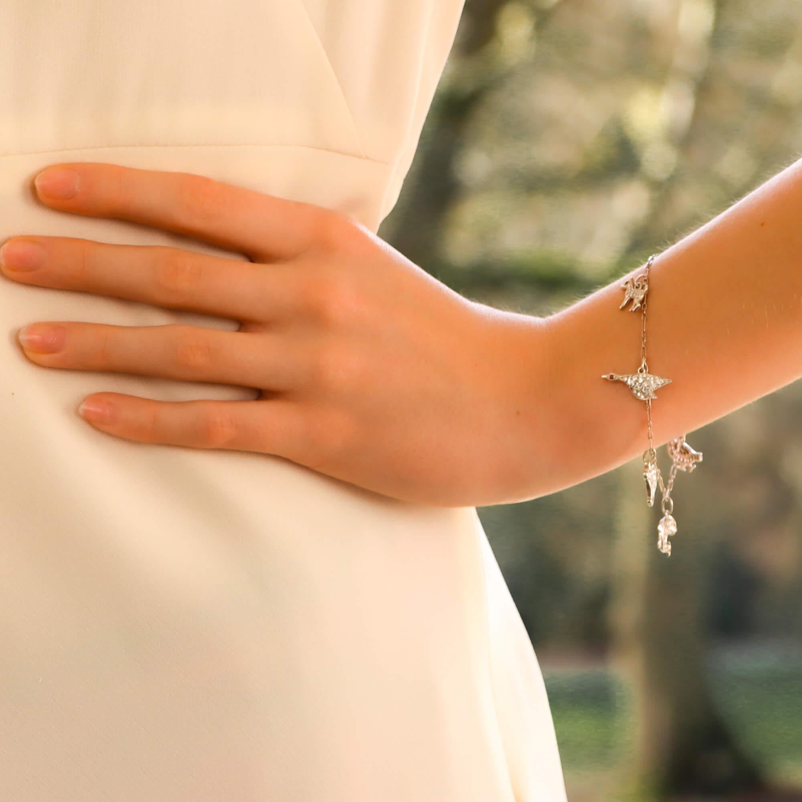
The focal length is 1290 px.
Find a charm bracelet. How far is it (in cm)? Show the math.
Pixel: (647, 393)
Endpoints: (632, 277), (669, 554)
Apparent span = sqrt((669 - 632)^2 + (554 - 277)^2) = 279 px
True span: about 7.8 cm
Depth = focal length * true span / apparent span = 1290 * 7.8 / 279 = 36.1 cm
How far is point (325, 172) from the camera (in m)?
0.333
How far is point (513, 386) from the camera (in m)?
0.351
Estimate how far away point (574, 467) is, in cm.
35.6
